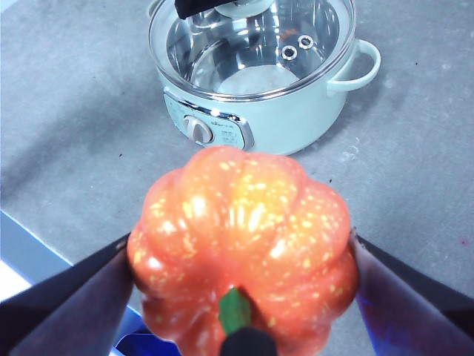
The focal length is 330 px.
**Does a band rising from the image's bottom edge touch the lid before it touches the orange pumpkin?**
no

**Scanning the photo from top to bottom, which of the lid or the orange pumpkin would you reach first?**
the lid

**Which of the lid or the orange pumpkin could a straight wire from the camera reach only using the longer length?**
the lid

